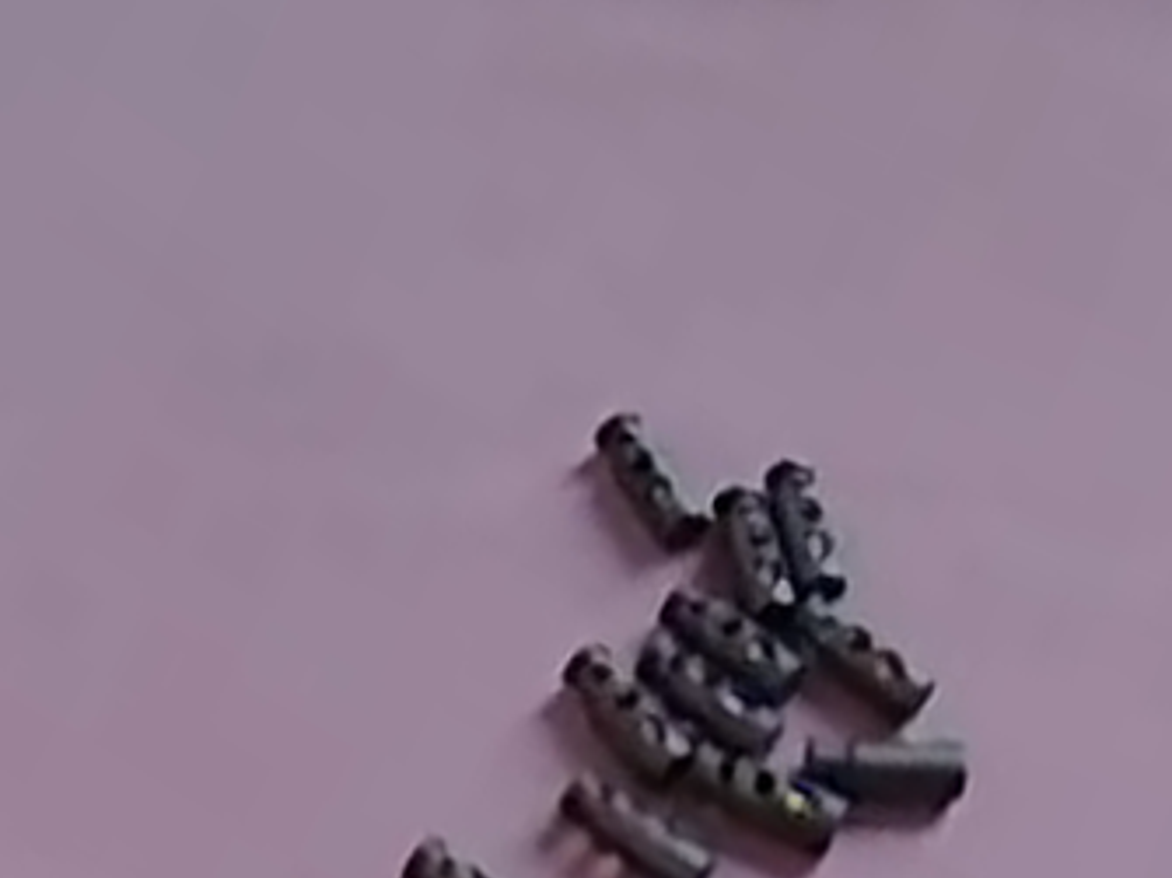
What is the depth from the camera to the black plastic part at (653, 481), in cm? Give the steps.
Edge pixels: (602, 421), (696, 547)
Actual span across the view ≈ 2.6 cm
Apparent span = √((696 - 602)² + (547 - 421)²) = 157 px
Focal length ≈ 2600 px
Depth = focal length · actual span / apparent span = 2600 · 2.6 / 157 = 43.1 cm
